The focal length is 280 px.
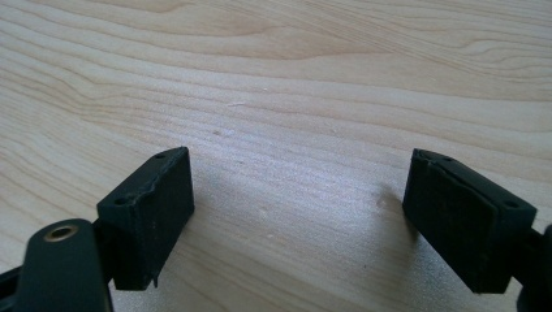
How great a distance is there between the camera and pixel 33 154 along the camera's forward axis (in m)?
0.111

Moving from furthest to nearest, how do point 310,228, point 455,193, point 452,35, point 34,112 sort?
point 452,35, point 34,112, point 310,228, point 455,193

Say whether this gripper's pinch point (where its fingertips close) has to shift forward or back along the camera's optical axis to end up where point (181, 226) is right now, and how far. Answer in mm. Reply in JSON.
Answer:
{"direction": "back", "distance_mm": 22}

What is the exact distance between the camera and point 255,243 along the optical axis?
0.314ft

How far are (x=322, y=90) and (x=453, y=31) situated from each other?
0.082m

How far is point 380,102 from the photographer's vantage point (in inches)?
4.87

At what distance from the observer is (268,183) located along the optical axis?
10.6 centimetres

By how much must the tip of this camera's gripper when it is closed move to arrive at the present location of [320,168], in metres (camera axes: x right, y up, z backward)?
(0.009, 0.002, 0.003)

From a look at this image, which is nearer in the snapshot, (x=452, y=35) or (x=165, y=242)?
(x=165, y=242)

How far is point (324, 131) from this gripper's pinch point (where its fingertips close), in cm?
2.0

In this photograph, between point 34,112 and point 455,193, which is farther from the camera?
point 34,112

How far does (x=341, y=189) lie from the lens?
10.5 cm

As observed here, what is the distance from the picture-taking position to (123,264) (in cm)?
6.3

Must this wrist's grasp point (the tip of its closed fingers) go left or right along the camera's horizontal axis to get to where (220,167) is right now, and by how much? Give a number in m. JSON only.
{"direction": "left", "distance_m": 0.030}

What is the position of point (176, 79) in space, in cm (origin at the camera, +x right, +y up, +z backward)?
(-4.5, 3.5, -12.9)

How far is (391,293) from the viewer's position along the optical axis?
8.9 centimetres

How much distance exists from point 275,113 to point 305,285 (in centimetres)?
6.7

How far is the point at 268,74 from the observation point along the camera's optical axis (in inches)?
5.14

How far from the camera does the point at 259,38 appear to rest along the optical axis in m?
0.142

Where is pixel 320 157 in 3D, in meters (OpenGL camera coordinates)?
(0.018, -0.001, -0.111)

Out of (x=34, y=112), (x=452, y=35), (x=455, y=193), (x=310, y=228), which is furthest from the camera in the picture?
(x=452, y=35)

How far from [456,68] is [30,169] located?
188 mm

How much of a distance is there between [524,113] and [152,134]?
0.158 m

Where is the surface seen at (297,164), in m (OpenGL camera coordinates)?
(0.008, -0.003, -0.110)

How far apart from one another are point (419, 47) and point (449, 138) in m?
0.053

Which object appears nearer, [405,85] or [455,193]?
[455,193]

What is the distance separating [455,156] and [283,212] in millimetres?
72
